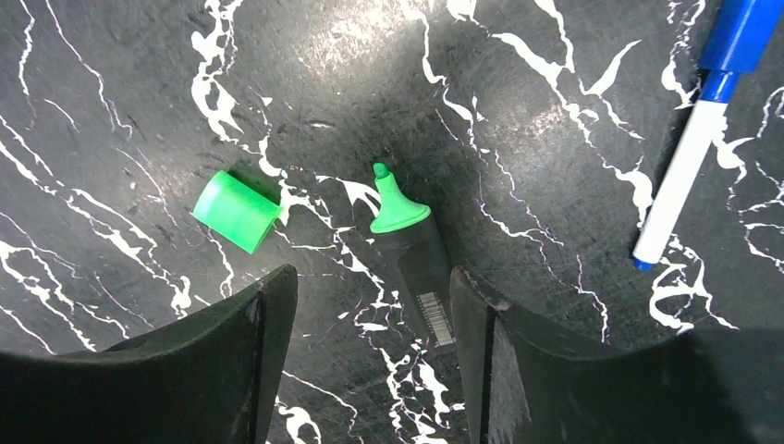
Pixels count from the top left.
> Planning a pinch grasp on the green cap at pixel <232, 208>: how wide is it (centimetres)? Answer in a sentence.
From the image, the width of the green cap at pixel <232, 208> is estimated at 3.2 cm.
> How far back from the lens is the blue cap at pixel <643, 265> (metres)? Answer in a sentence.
The depth of the blue cap at pixel <643, 265> is 0.171 m.
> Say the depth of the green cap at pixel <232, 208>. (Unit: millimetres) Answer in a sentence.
Looking through the camera, the green cap at pixel <232, 208> is about 171 mm away.
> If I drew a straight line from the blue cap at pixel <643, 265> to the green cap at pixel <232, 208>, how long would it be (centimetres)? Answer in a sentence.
Taking depth into account, the blue cap at pixel <643, 265> and the green cap at pixel <232, 208> are 17.8 cm apart.
